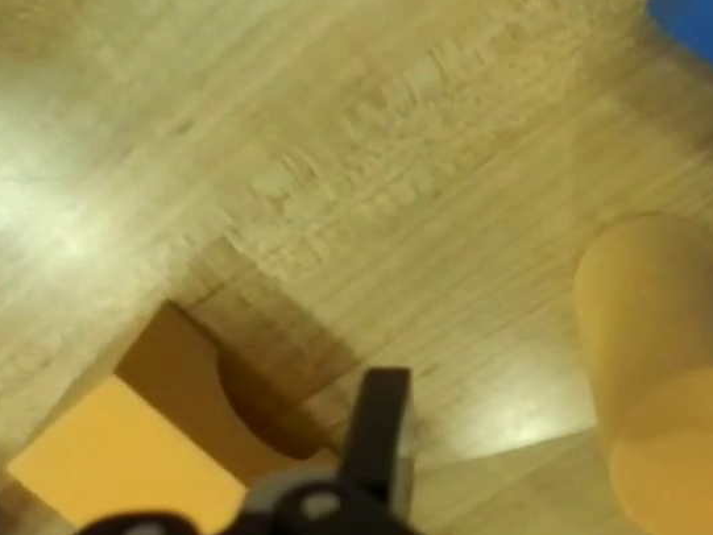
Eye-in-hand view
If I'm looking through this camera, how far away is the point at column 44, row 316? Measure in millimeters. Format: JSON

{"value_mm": 256}

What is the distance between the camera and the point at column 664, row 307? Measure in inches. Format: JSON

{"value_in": 6.9}

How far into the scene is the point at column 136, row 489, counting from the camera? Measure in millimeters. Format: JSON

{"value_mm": 223}

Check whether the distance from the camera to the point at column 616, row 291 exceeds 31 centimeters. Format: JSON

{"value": false}

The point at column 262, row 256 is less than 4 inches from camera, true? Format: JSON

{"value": false}

